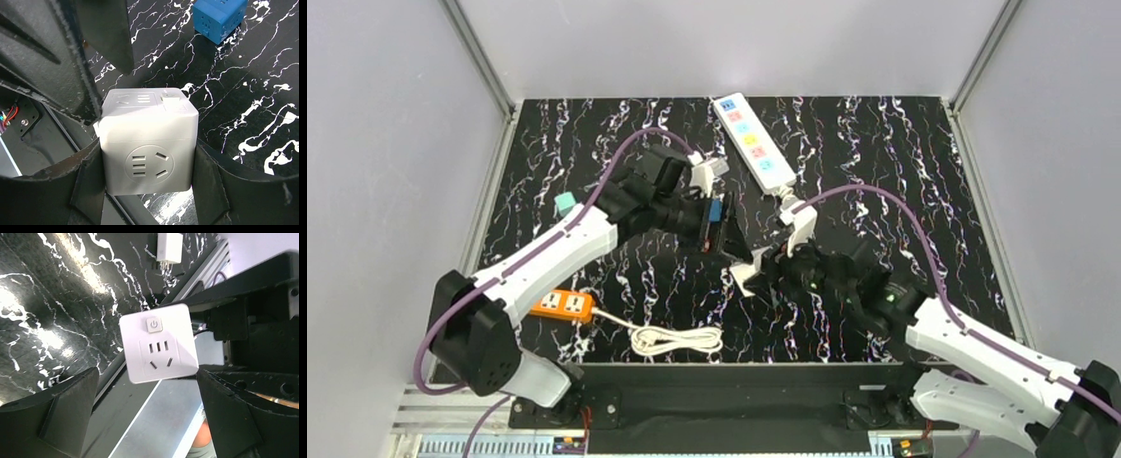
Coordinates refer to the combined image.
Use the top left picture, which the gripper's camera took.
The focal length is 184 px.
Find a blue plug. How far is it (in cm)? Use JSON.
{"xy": [219, 19], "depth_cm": 26.5}
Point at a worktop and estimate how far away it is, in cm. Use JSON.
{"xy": [261, 94], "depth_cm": 28.4}
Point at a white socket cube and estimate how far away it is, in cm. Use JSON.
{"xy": [147, 140], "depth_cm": 10.6}
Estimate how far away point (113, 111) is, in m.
0.11
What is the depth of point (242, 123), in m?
0.28
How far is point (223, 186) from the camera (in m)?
0.07
